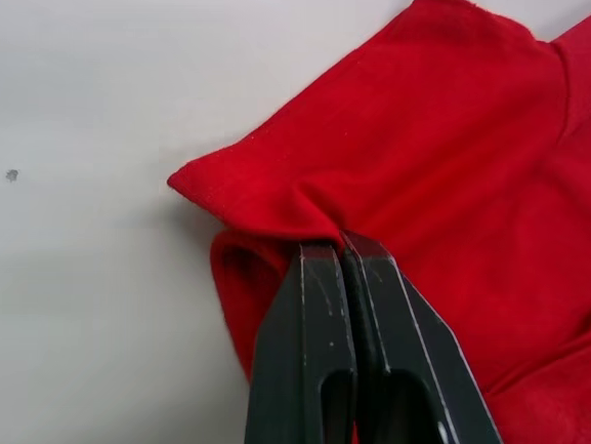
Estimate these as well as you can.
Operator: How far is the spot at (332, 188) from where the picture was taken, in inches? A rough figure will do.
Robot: In camera coordinates, the spot at (332, 188) has a depth of 4 inches.
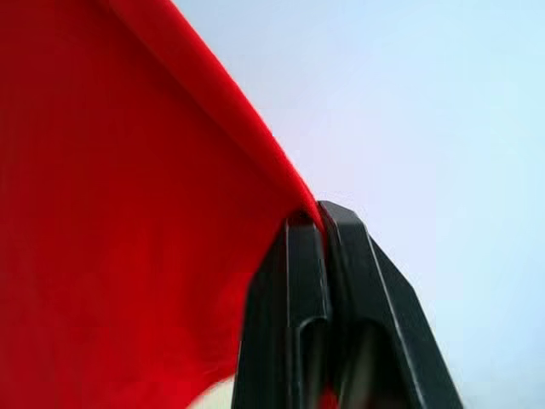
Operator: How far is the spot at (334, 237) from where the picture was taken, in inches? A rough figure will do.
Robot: In camera coordinates, the spot at (334, 237) has a depth of 3 inches.
